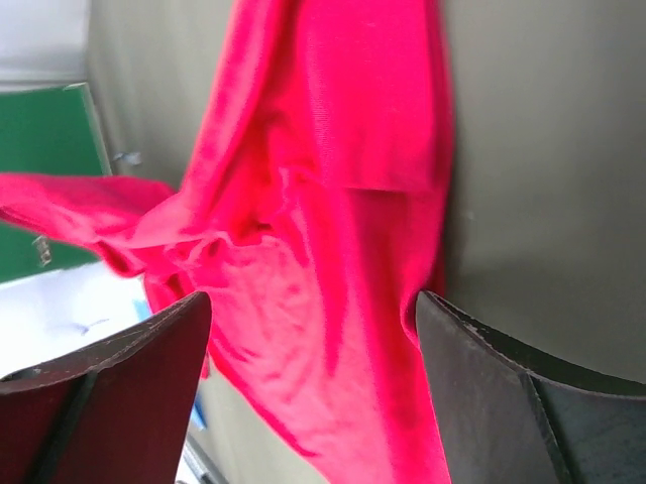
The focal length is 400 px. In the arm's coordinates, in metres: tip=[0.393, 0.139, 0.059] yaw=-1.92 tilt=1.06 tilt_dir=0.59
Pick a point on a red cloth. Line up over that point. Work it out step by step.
Red cloth: pixel (306, 212)
Where the gripper would land: (363, 283)
Error right in the picture ≈ -0.051 m
Error up in the picture ≈ 0.019 m
Picture right, in the arm's axes = (cos(yaw), sin(yaw)) = (cos(-1.92), sin(-1.92)) = (-0.342, -0.940)
Picture up, in the arm's axes = (-sin(yaw), cos(yaw)) = (0.940, -0.342)
Move = error right * picture right + error up * picture up = -0.051 * (-0.342, -0.940) + 0.019 * (0.940, -0.342) = (0.035, 0.041) m
Goal = tip + move = (0.393, 0.139) + (0.035, 0.041) = (0.428, 0.180) m
Length of the move = sqrt(0.035^2 + 0.041^2) = 0.054 m
Already lined up (within 0.02 m)? 0.054 >= 0.02, so no
